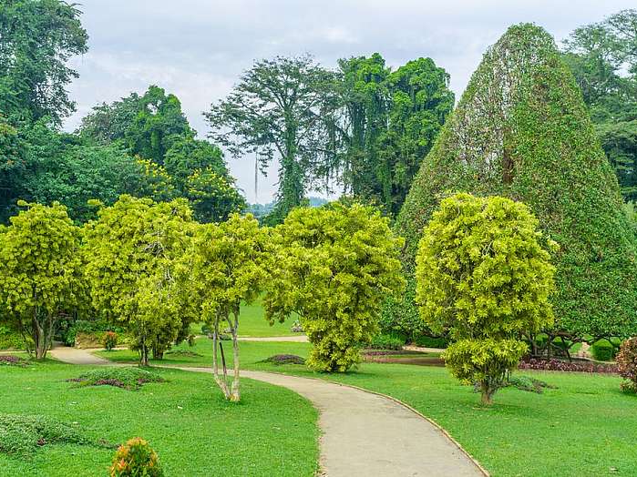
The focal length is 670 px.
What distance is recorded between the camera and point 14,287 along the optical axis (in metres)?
22.1

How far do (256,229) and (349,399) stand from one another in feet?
16.3

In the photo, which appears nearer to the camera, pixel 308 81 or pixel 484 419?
pixel 484 419

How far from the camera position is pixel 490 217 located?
49.7 ft

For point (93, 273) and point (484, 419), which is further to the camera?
point (93, 273)

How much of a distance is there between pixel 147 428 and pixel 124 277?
10.9m

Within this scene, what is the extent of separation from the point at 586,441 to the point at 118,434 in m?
8.20

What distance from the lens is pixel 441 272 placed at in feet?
50.7

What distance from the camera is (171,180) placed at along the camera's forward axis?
52.8 metres

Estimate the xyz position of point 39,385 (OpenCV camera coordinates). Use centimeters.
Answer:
(-714, 377, 1698)

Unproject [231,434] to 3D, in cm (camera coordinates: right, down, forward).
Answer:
(-155, 349, 1188)

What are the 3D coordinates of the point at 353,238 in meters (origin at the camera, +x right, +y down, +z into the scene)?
(1.09, -0.01, 21.23)

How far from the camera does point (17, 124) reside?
140 ft

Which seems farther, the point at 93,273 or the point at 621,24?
the point at 621,24

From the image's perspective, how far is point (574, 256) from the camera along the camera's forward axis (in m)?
25.1

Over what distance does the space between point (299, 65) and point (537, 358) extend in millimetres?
42404

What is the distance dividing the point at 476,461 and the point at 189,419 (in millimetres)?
5703

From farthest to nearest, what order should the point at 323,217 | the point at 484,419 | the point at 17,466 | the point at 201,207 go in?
the point at 201,207
the point at 323,217
the point at 484,419
the point at 17,466

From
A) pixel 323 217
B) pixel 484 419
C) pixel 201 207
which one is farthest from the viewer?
pixel 201 207

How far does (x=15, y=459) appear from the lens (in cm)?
947

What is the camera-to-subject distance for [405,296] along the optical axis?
27276 mm

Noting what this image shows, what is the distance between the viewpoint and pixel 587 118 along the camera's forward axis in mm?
26743

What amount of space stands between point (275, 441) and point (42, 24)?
4715 cm
